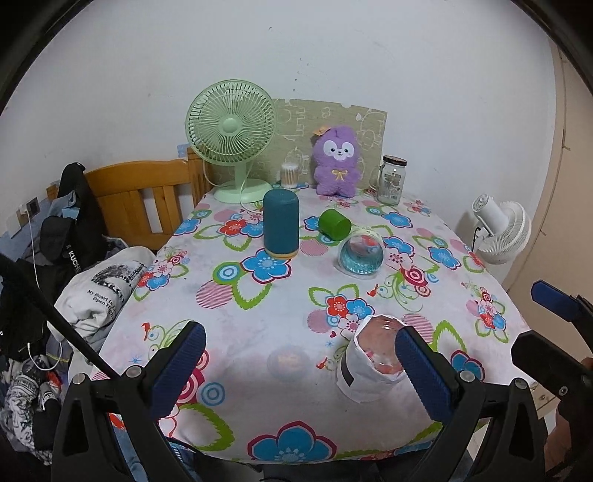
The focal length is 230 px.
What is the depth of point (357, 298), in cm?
31.7
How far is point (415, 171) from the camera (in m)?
0.696
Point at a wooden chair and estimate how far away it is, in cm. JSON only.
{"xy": [162, 199], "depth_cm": 68.7}
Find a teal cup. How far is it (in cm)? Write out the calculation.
Position in the image: (281, 227)
Opposite edges: (281, 188), (281, 256)
Size in pixels = 256 − 188 = 68 px
Actual size ≈ 11.2 cm
Distance = focal length × actual size ÷ size in pixels = 230 × 11.2 ÷ 68 = 37.9 cm
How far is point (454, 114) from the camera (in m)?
0.552
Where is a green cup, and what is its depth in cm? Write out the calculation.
Position in the image: (334, 224)
Opposite edges: (326, 236), (342, 214)
Size in pixels = √((342 − 326)² + (236 − 214)²) = 27 px
Actual size ≈ 5.2 cm
Distance = focal length × actual size ÷ size in pixels = 230 × 5.2 ÷ 27 = 44.3 cm
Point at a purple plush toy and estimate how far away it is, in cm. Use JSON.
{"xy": [336, 161], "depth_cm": 59.1}
